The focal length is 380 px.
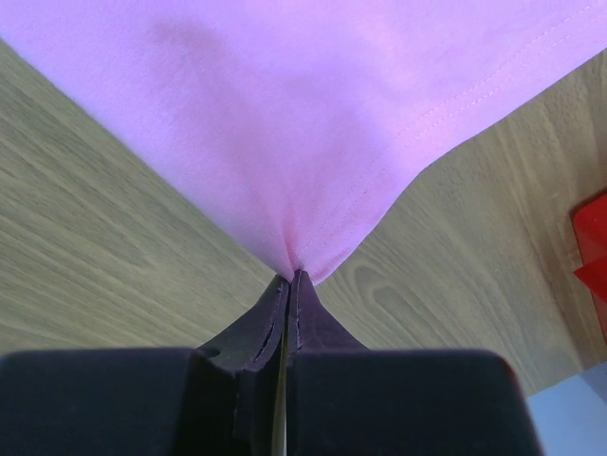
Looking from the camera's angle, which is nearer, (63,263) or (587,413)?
(63,263)

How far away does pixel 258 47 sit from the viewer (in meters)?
0.127

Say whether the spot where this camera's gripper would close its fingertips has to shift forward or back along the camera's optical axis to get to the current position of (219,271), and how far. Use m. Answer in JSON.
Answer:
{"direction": "forward", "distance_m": 0.043}

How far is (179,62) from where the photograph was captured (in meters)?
0.126

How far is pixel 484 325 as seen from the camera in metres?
0.279

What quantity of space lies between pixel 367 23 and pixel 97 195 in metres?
0.124

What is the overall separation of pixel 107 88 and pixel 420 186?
0.139 meters

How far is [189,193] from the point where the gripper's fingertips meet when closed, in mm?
56

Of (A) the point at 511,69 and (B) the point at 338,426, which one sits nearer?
(B) the point at 338,426

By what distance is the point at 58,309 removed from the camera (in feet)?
0.617

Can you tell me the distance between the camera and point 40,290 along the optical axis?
0.179 m

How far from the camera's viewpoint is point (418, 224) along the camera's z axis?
0.653 feet

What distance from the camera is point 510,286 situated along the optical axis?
0.253 meters

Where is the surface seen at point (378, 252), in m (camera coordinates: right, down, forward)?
(0.040, 0.012, 0.207)

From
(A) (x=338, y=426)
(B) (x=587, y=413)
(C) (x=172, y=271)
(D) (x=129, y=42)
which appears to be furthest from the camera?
(B) (x=587, y=413)

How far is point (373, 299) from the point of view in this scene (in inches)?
9.16

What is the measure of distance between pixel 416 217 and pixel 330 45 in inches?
3.92

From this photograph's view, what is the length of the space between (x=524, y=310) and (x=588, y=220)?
0.097 meters

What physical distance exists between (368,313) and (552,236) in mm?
122

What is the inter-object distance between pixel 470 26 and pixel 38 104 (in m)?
0.158

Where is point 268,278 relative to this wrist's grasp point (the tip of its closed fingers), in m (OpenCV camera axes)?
(-0.014, 0.007, 0.053)

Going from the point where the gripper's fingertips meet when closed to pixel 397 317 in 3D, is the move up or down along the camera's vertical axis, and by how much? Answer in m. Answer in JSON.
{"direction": "down", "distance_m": 0.039}

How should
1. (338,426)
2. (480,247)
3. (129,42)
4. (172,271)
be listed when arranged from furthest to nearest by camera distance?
(480,247), (172,271), (129,42), (338,426)

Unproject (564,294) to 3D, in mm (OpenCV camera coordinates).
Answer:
(191, 47, 274)

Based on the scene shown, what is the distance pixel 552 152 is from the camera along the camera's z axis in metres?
0.184

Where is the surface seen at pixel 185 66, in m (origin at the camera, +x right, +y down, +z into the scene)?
(-0.041, -0.056, 0.127)
